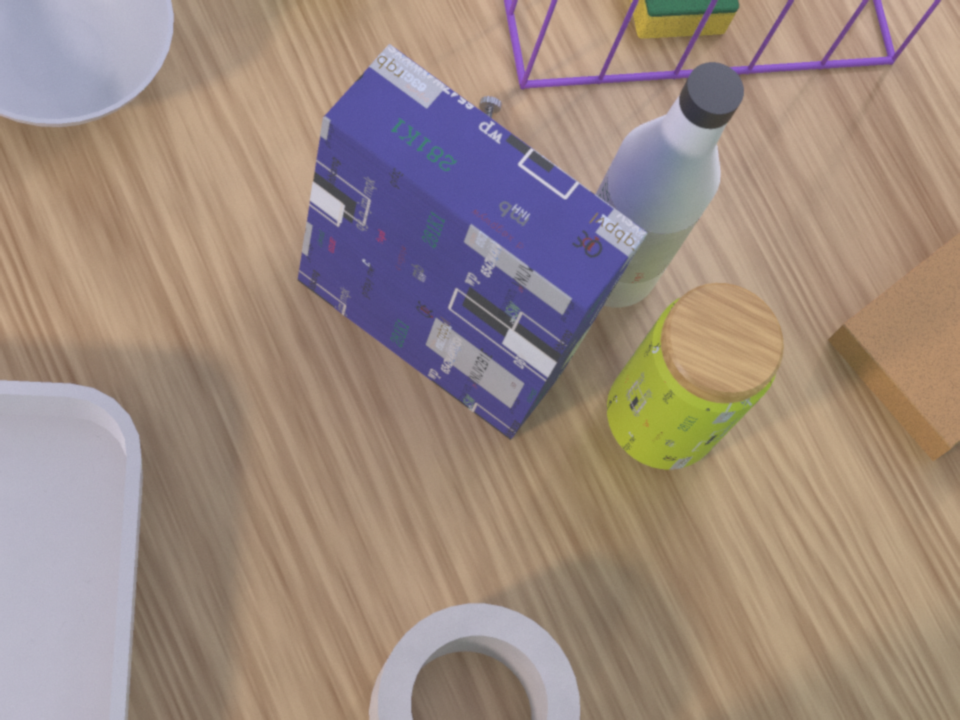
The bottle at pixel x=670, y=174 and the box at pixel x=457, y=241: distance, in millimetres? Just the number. 136
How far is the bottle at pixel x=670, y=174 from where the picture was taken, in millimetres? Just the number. 940
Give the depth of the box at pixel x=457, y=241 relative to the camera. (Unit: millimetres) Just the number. 880
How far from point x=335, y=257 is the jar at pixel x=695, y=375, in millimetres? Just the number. 220
